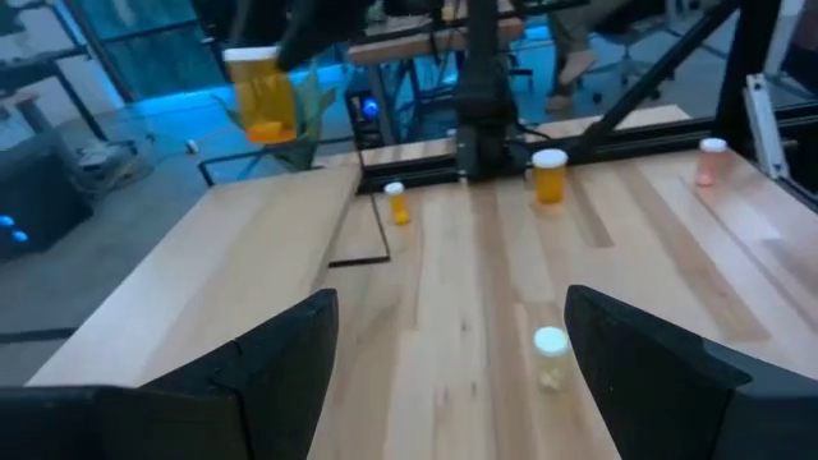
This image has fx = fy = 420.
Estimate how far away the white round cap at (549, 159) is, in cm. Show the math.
Physical size ≈ 4.5 cm
Edge pixels: (533, 159), (566, 159)
Apparent size = 566 - 533 = 33 px
Distance from the camera = focal length × physical size / apparent size = 420 × 4.5 / 33 = 57.3 cm
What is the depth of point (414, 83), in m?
3.175
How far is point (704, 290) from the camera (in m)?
0.428
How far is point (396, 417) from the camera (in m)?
0.380
